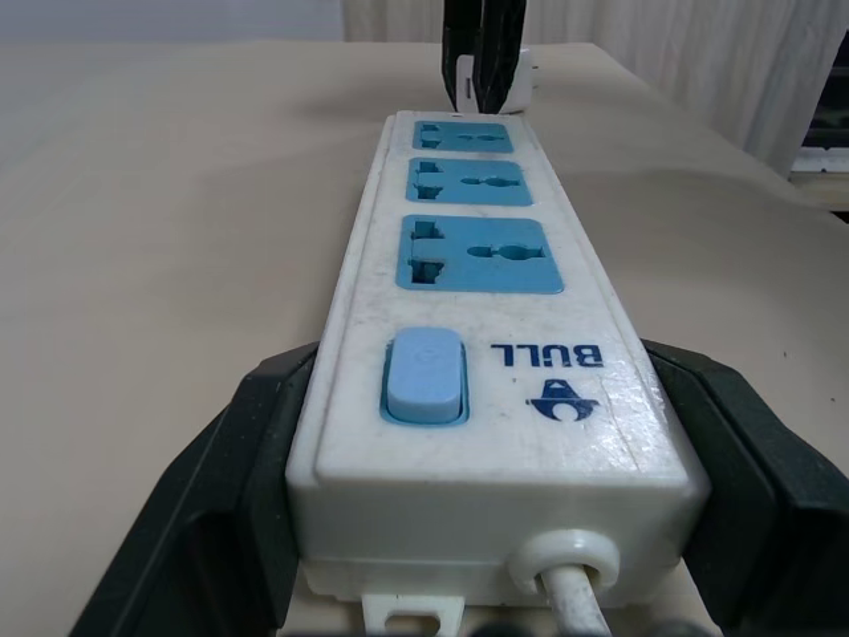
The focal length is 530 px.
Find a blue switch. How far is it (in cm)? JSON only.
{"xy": [426, 377], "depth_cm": 7.7}
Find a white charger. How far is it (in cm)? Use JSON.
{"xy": [494, 454], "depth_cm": 7.1}
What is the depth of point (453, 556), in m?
0.076
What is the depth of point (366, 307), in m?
0.097
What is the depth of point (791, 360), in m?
0.139
